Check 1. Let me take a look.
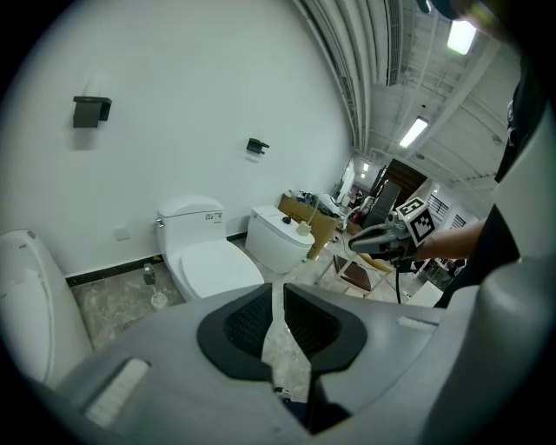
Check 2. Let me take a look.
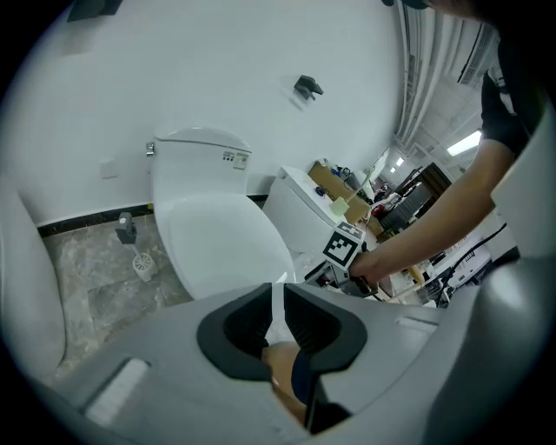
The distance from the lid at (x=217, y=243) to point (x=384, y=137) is 4047 mm.
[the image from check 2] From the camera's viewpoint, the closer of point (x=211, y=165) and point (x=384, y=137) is point (x=211, y=165).
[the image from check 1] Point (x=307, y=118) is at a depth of 1411 mm.
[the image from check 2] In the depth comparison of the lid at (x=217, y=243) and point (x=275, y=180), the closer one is the lid at (x=217, y=243).
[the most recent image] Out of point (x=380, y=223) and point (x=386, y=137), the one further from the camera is point (x=380, y=223).
